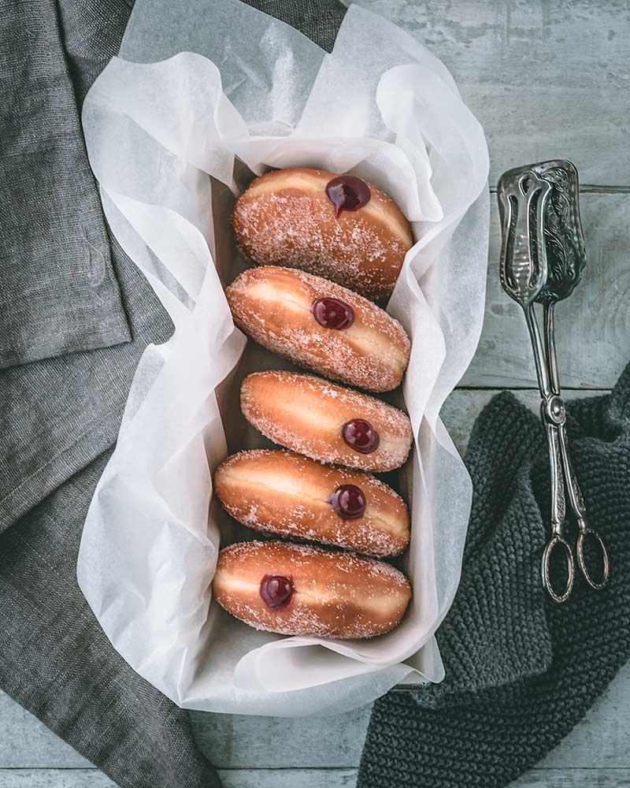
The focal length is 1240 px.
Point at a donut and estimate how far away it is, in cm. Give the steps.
Pixel: (309, 590)
Opposite edges: (214, 577), (408, 603)
Apparent size = sqrt((408 - 214)^2 + (603 - 577)^2) = 196 px
Physical size: about 8.6 cm
Distance from the camera = focal length * physical size / apparent size = 1240 * 8.6 / 196 = 54.4 cm
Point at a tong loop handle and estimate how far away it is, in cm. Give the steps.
Pixel: (547, 568)
Opposite edges: (556, 533), (559, 604)
Apparent size = sqrt((559 - 556)^2 + (604 - 533)^2) = 71 px
Physical size: about 3.3 cm
Distance from the camera = focal length * physical size / apparent size = 1240 * 3.3 / 71 = 57.6 cm
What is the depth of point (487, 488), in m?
0.599
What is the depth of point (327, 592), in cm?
53.7
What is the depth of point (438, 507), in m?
0.556
